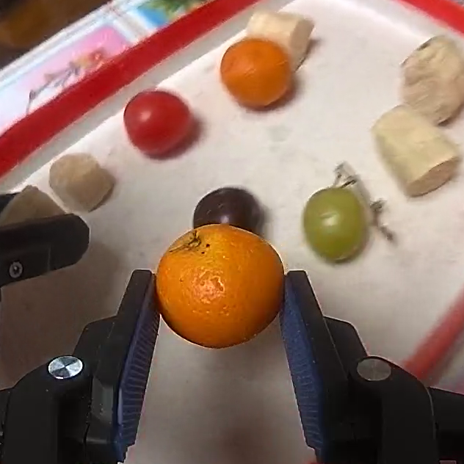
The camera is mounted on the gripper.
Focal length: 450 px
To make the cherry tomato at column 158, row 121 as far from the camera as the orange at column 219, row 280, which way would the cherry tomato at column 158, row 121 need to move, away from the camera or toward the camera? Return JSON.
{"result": "toward the camera"}
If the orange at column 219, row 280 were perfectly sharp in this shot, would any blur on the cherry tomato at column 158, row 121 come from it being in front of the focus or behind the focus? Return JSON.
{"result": "behind the focus"}
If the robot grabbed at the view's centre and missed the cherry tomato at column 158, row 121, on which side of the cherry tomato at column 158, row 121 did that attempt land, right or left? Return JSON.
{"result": "right"}
